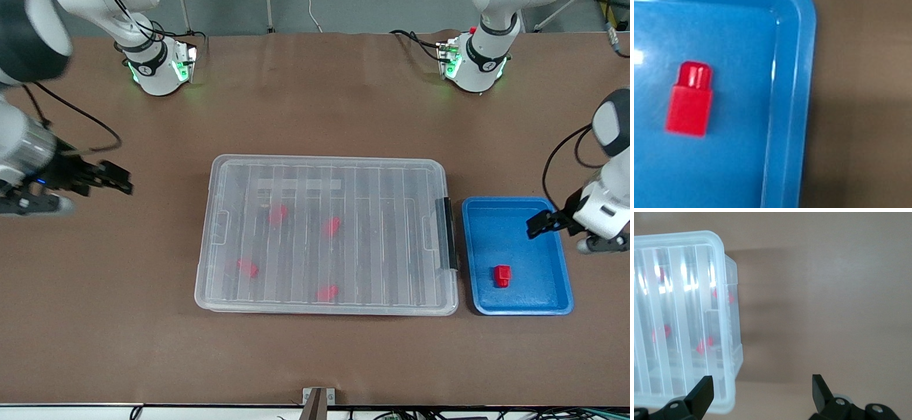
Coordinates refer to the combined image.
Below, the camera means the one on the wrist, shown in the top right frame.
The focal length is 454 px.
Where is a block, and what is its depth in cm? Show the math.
Position in the image: (689, 98)
Edges: (684, 134), (697, 61)
Apparent span = √((697 − 684)² + (134 − 61)²) = 74 px
True span ≈ 5.7 cm
Depth = focal length × true span / apparent span = 454 × 5.7 / 74 = 35.0 cm
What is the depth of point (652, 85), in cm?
37.4
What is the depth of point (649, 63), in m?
0.373
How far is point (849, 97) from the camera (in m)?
0.383
